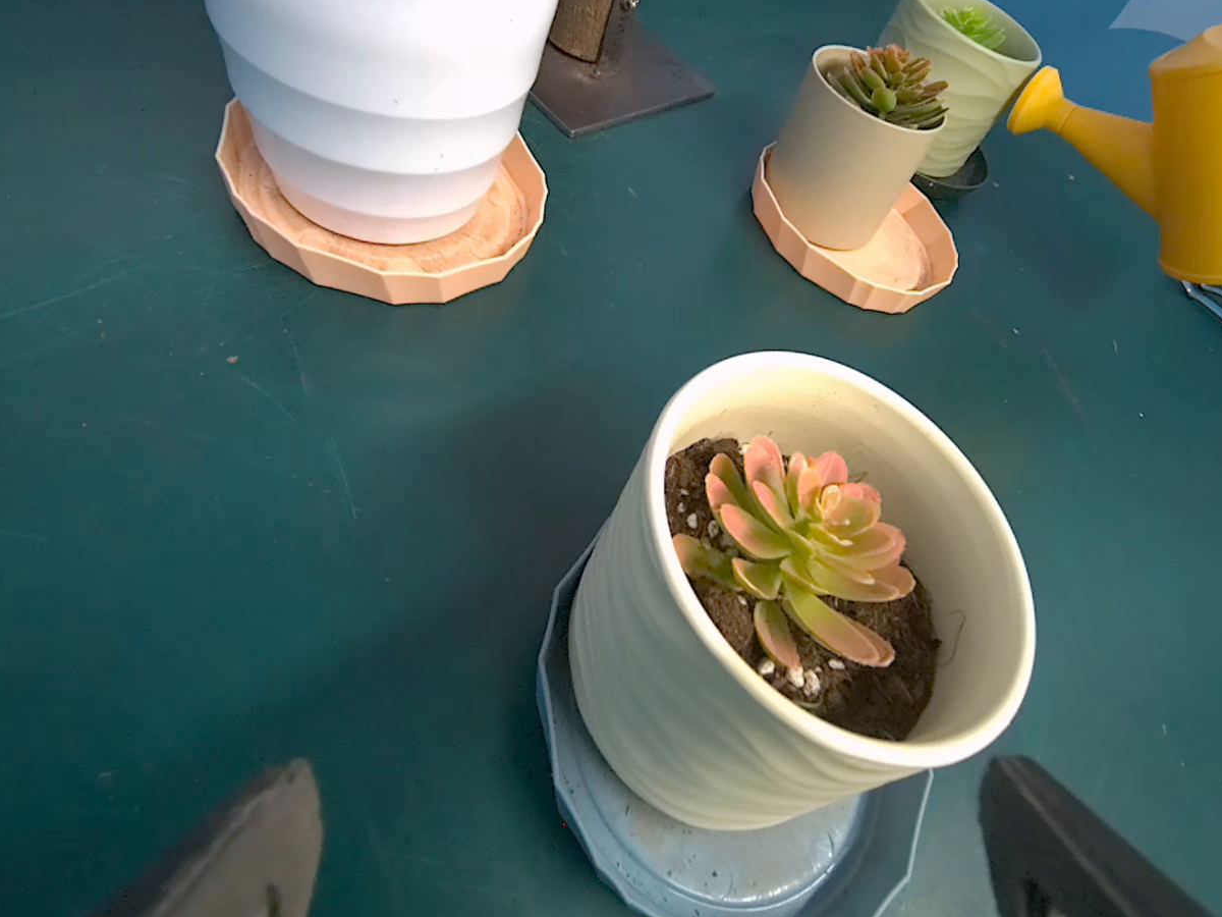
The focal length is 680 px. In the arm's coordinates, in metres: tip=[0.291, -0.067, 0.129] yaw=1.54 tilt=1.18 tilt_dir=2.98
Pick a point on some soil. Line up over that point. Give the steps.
Soil: at (872, 702)
Where the gripper would land: (511, 852)
Offset right in the picture ≈ 0.076 m
Offset up in the picture ≈ 0.025 m
Picture right, in the arm's axes = (cos(yaw), sin(yaw)) = (cos(1.54), sin(1.54)) = (0.031, 1.000)
Picture up, in the arm's axes = (-sin(yaw), cos(yaw)) = (-1.000, 0.031)
Move = offset right · picture right + offset up · picture up = 0.076 · (0.031, 1.000) + 0.025 · (-1.000, 0.031) = (-0.023, 0.077) m
Target = tip + move = (0.291, -0.067) + (-0.023, 0.077) = (0.268, 0.010) m
Distance to move = √((-0.023)² + 0.077²) = 0.080 m
Already lined up (within 0.02 m)? 0.080 ≥ 0.02, so no
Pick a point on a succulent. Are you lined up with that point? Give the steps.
Succulent: at (803, 524)
Where the gripper would land: (511, 852)
Offset right in the picture ≈ 0.052 m
Offset up in the picture ≈ 0.059 m
Picture right, in the arm's axes = (cos(yaw), sin(yaw)) = (cos(1.54), sin(1.54)) = (0.031, 1.000)
Picture up, in the arm's axes = (-sin(yaw), cos(yaw)) = (-1.000, 0.031)
Move = offset right · picture right + offset up · picture up = 0.052 · (0.031, 1.000) + 0.059 · (-1.000, 0.031) = (-0.057, 0.054) m
Target = tip + move = (0.291, -0.067) + (-0.057, 0.054) = (0.234, -0.013) m
Distance to move = √((-0.057)² + 0.054²) = 0.079 m
Lined up (within 0.02 m)? 0.079 ≥ 0.02, so no
